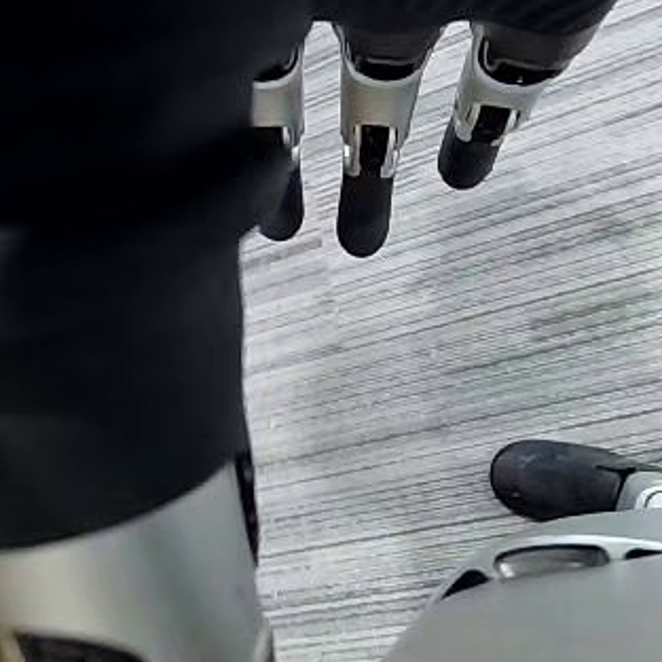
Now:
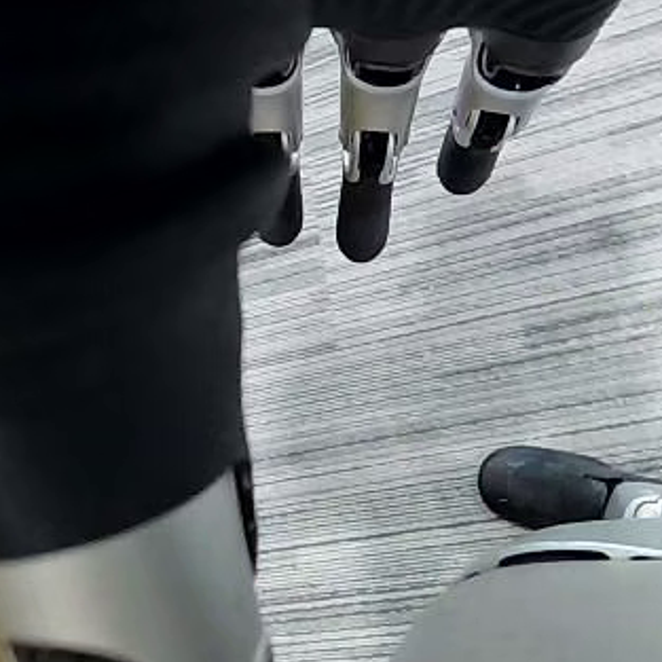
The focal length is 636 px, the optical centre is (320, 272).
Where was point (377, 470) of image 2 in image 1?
[388, 469]
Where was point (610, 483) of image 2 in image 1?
[622, 473]
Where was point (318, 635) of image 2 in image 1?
[335, 636]
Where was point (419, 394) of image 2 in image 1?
[428, 391]
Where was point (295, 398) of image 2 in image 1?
[304, 401]
